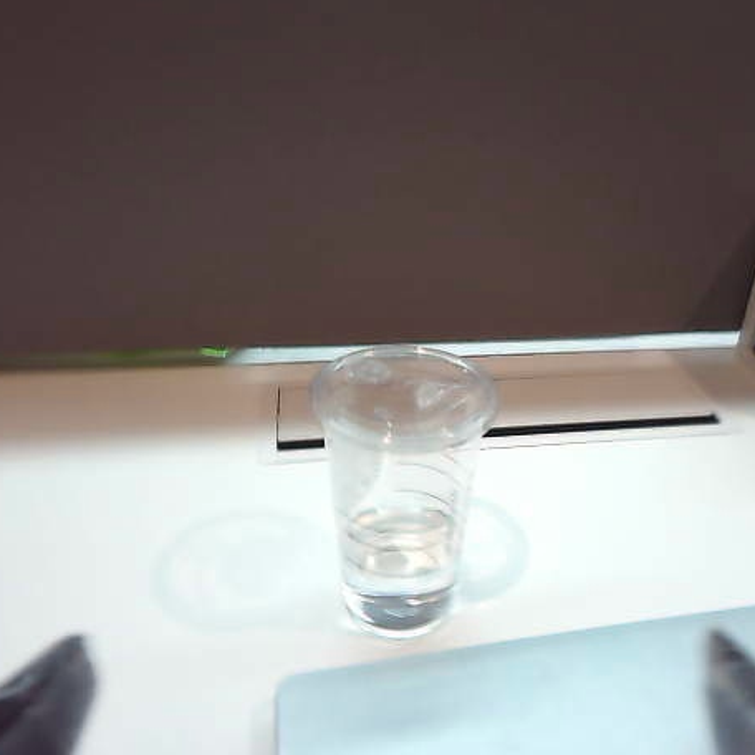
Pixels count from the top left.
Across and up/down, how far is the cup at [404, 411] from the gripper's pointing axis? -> left: 24 mm and down: 119 mm
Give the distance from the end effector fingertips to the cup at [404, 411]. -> 271 mm
